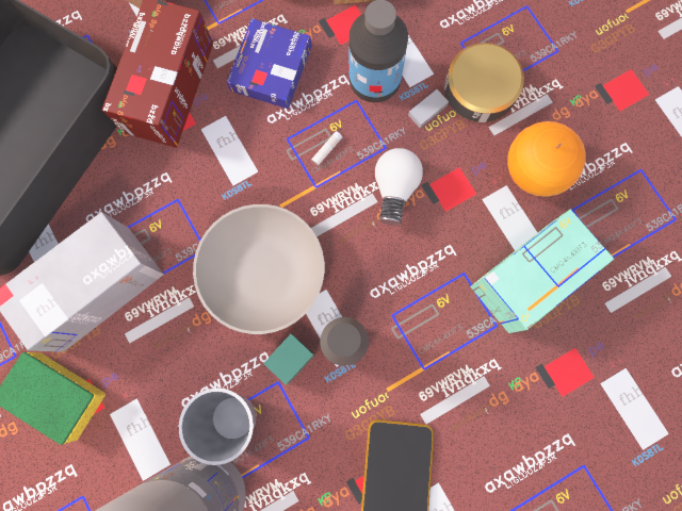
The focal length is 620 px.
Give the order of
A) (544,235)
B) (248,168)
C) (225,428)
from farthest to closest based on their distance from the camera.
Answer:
(248,168)
(225,428)
(544,235)

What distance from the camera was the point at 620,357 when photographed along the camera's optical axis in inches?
26.38

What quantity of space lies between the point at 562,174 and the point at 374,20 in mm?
246

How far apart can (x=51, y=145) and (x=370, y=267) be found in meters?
0.397

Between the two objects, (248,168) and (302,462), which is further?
(248,168)

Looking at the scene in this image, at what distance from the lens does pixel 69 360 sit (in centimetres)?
68.0

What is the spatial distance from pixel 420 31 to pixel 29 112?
47.3 cm

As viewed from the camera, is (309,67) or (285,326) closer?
(285,326)

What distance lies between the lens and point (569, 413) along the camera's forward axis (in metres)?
0.661

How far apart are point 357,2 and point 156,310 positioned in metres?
0.435

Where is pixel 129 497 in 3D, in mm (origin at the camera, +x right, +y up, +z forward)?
(-151, -174, 442)

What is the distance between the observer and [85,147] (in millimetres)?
691

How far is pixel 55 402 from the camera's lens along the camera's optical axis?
0.635 meters

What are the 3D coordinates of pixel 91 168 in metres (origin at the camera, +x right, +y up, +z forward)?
(-0.290, 0.101, 0.717)

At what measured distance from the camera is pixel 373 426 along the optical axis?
0.654m

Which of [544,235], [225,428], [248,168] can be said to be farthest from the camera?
[248,168]

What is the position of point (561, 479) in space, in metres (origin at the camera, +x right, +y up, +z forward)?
(0.231, -0.236, 0.650)

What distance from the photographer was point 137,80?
659 millimetres

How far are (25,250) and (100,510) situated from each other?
1.224 feet

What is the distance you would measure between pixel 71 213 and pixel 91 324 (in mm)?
135

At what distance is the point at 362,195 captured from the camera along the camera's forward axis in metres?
0.706

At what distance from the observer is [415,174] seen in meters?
0.662
